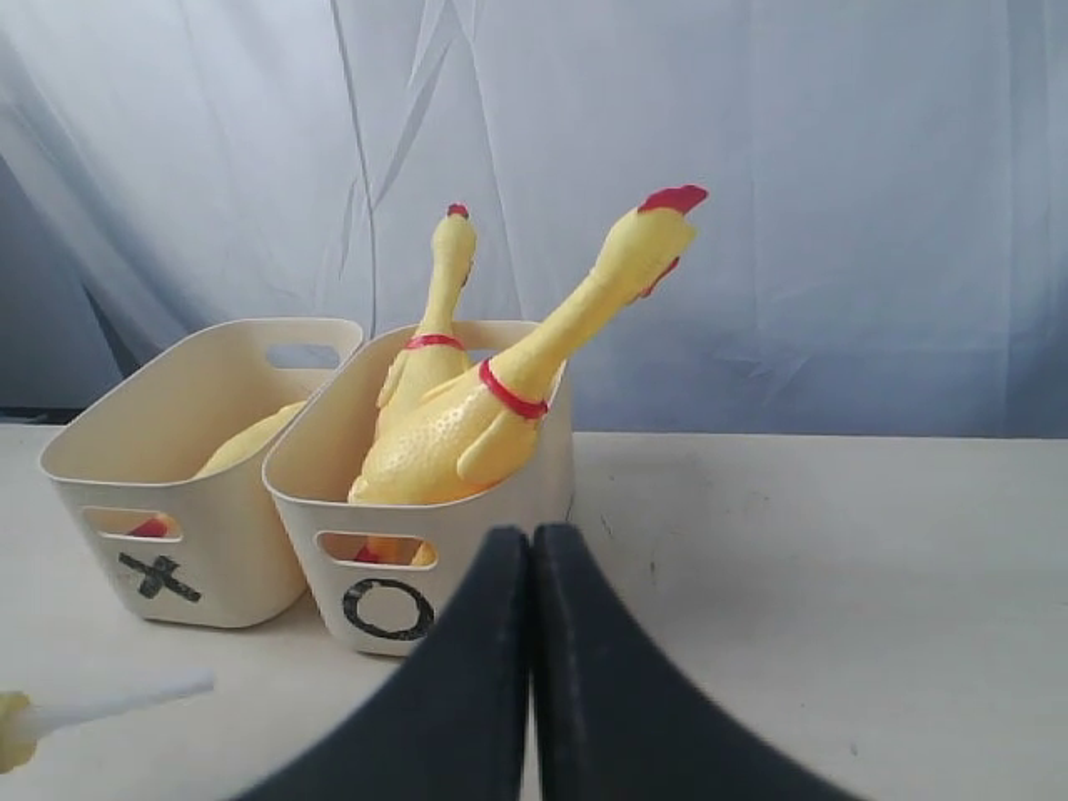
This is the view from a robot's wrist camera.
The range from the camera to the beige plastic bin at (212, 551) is 0.56 m.
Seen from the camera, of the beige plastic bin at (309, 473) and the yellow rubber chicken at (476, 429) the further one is the beige plastic bin.
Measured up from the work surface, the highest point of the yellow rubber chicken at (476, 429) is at 0.29 m.
